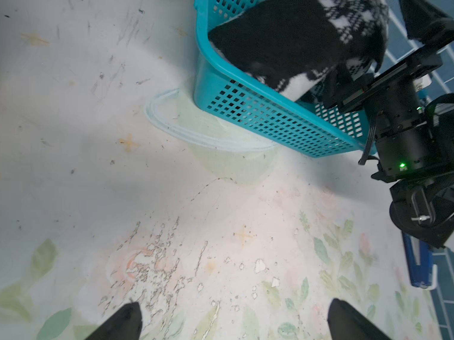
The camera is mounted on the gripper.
[request] Teleop check: in the wrist view, should I jog up or down to line up with the teal basket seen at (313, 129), and how far?
A. up: 25 millimetres
B. down: 25 millimetres
[reply] A
[request] Does aligning the hand with the teal basket involve moving right?
A. No
B. Yes
[reply] B
[request] Along the line the hand is pointing, how far ahead of the fingertips does the teal basket lie?
A. 92 millimetres
B. 155 millimetres
C. 261 millimetres
D. 55 millimetres
[reply] C
